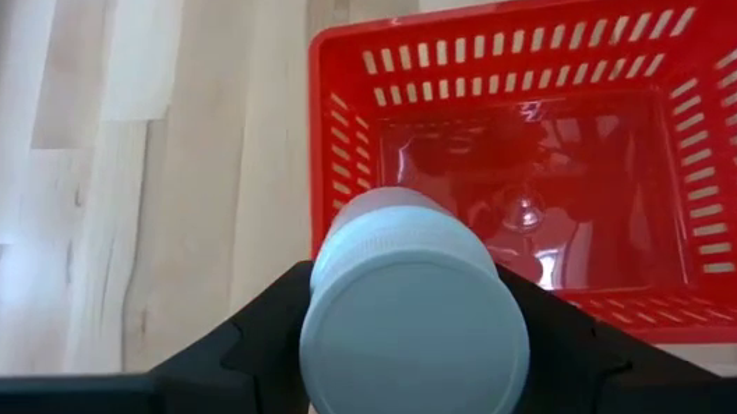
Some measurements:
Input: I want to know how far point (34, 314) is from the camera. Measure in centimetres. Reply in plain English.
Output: The depth of point (34, 314) is 23.1 cm.
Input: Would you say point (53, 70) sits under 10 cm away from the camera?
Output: No
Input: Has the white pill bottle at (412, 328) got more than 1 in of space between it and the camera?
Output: Yes
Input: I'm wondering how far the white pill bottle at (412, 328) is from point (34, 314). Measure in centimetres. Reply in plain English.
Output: From point (34, 314) to the white pill bottle at (412, 328) it is 24.5 cm.
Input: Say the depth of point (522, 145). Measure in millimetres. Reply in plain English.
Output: Relative to the camera, point (522, 145) sits at a depth of 201 mm.
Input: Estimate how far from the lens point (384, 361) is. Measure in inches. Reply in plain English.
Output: From where the picture was taken, point (384, 361) is about 2.9 in away.
